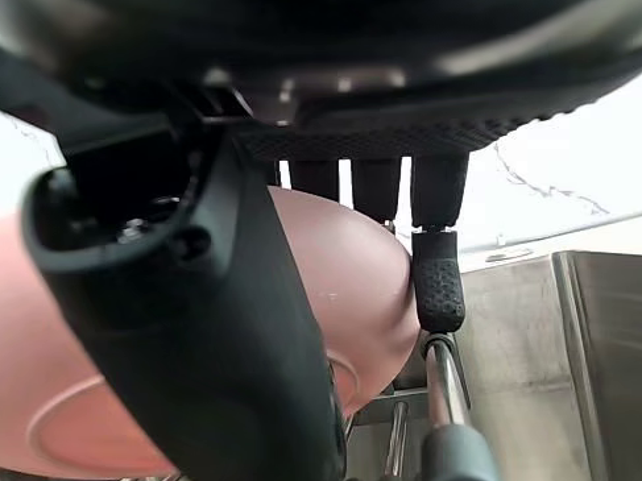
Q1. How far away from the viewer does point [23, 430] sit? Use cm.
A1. In this image, the depth of point [23, 430] is roughly 9.5 cm.

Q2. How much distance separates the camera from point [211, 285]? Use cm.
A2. Point [211, 285] sits 4.8 cm from the camera.

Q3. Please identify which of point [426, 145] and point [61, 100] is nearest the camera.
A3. Measured from the camera, the closer of point [426, 145] and point [61, 100] is point [61, 100].

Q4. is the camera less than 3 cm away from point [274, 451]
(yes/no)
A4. no

